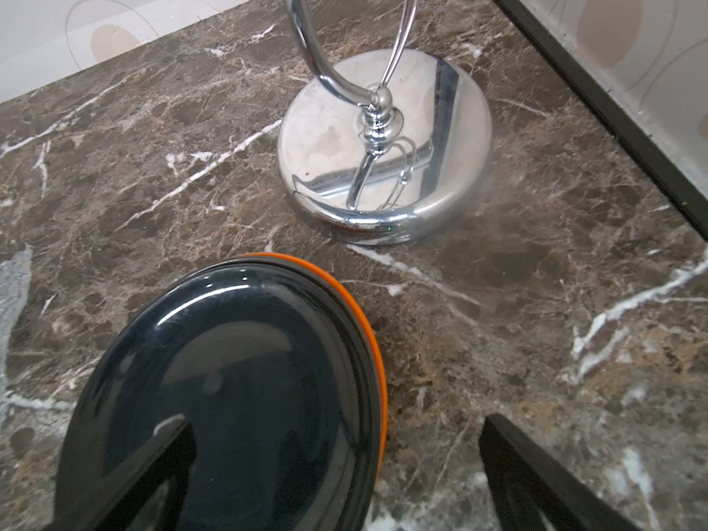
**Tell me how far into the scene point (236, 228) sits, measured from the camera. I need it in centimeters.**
That's 21.0 cm.

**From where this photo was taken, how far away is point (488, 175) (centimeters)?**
The depth is 19.8 cm.

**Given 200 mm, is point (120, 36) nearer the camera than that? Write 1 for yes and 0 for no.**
0

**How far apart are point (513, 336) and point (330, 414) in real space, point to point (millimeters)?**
Estimated: 102 mm.

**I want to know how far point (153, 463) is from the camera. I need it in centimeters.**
I'd say 7.3 cm.

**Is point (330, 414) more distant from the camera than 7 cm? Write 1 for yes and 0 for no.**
1

